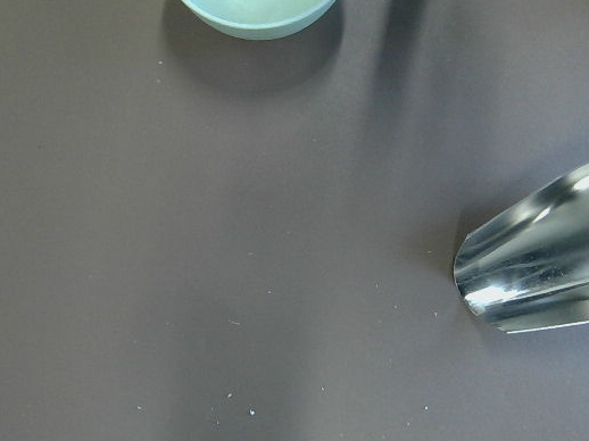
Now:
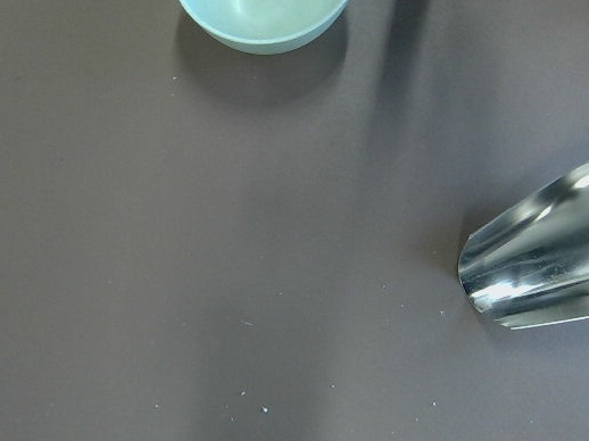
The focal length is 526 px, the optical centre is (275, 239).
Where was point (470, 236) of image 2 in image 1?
[467, 237]
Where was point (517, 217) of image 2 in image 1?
[516, 218]
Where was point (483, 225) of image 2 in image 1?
[480, 225]
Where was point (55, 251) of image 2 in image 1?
[31, 244]
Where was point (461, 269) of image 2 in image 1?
[456, 271]
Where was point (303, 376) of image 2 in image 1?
[291, 379]
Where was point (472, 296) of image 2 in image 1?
[467, 298]
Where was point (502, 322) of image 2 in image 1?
[497, 325]
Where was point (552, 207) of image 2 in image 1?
[551, 208]
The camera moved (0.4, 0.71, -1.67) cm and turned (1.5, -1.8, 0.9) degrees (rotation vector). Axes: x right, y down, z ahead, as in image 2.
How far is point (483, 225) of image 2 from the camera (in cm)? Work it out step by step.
Match in image 1: (480, 225)
Lens distortion: small
With the camera's turn undone = (480, 225) rotated by (-1.5, 1.8, -0.9) degrees = (499, 235)
Disparity in x = 499 - 483 = 16 px
Pixels from centre = 499 - 275 = 224 px
Depth = (focal length · move right - pixels from centre · move ahead) / disparity = (526 · 0.4 - 224 · (-1.67)) / 16 = (210.4 - (-374.08)) / 16 = 584.48 / 16 = 36.5 cm
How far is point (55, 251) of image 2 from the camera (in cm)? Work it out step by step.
Match in image 1: (31, 244)
Lens distortion: small
With the camera's turn undone = (31, 244) rotated by (-1.5, 1.8, -0.9) degrees = (51, 261)
Disparity in y = 261 - 251 = 10 px
Pixels from centre = 261 - 239 = 22 px
Depth = (focal length · move down - pixels from centre · move ahead) / disparity = (526 · 0.71 - 22 · (-1.67)) / 10 = (373.46 - (-36.74)) / 10 = 410.2 / 10 = 41.0 cm
